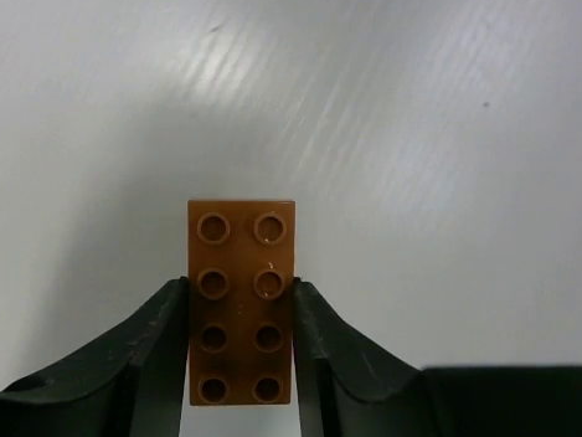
Prompt: Could you estimate how far point 75,183 is from the camera in metres? Just the number.
Response: 0.170

Prompt: Estimate the camera's range to point 40,184. Use metres. Just the number.
Response: 0.168

Prompt: Say the depth of point 387,237. Use metres. Just the number.
Response: 0.196

Prompt: depth of point 403,294
Use metres. Just the number.
Response: 0.202

Prompt: closest to cam between point 107,183 and point 300,364?
Response: point 300,364

